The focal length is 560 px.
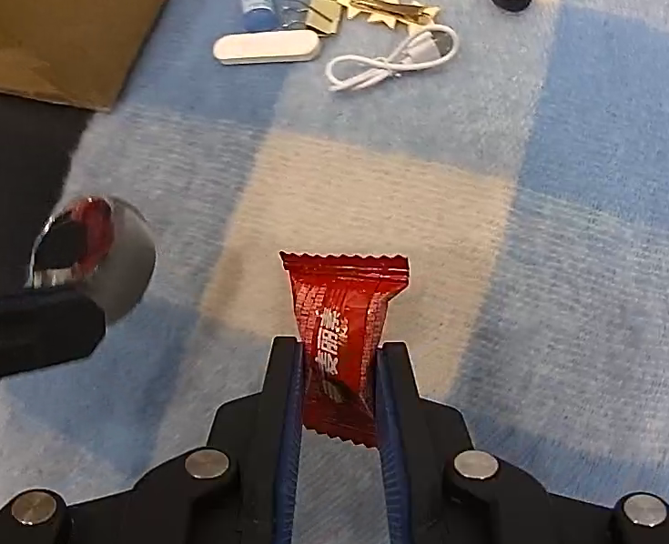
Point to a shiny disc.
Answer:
(93, 247)

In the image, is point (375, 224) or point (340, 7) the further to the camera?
point (340, 7)

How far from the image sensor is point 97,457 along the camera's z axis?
0.29m

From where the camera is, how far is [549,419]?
22.6 cm

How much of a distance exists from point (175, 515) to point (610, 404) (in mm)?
207

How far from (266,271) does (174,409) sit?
0.09 meters

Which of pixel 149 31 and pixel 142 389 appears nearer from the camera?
pixel 142 389

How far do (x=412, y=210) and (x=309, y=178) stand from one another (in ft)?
0.18

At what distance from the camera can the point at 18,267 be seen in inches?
12.91

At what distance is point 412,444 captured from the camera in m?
0.09

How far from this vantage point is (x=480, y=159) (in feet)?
0.84

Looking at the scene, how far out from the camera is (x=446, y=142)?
0.859ft

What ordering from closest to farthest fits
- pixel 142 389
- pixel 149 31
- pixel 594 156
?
pixel 594 156, pixel 142 389, pixel 149 31

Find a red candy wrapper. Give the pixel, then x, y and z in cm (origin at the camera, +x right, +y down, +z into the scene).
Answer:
(344, 317), at (0.2, 0.9, 11.7)

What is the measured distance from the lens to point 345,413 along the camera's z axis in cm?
12.4

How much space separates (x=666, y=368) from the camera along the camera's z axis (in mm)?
214

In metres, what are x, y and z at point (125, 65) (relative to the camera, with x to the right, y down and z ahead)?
(-0.130, -0.125, 0.313)

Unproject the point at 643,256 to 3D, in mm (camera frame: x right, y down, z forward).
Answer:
(139, -4, 226)

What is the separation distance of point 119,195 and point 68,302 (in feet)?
0.64
